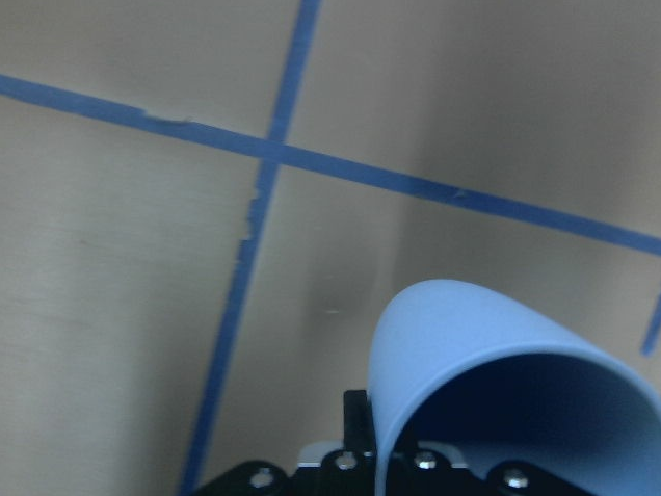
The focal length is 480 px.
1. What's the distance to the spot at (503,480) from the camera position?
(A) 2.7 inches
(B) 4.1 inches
(B) 4.1 inches
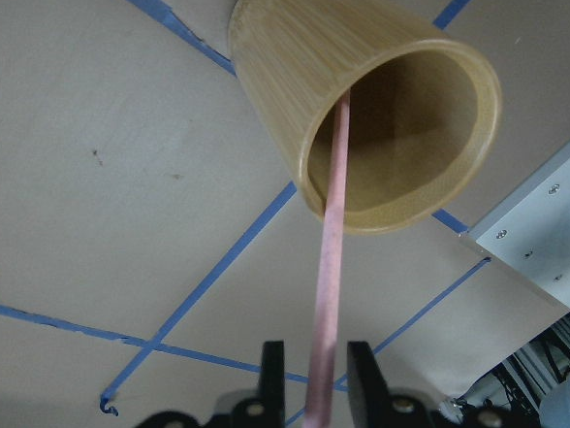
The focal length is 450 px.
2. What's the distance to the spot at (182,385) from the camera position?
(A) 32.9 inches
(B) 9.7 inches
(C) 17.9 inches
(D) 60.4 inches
(C) 17.9 inches
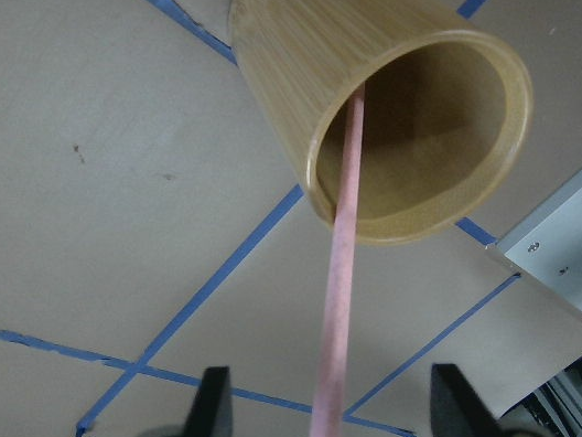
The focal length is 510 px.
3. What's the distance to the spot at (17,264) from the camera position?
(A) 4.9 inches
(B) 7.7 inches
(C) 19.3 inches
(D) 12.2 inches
(D) 12.2 inches
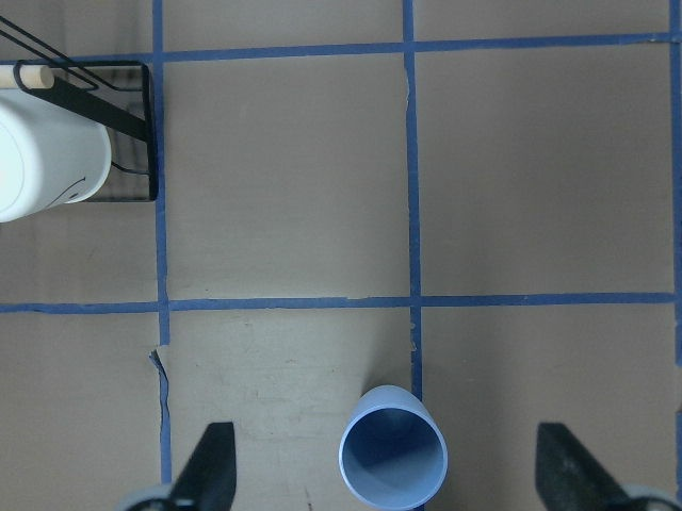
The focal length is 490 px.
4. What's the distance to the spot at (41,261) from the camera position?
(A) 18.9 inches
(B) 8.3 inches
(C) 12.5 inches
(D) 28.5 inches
(A) 18.9 inches
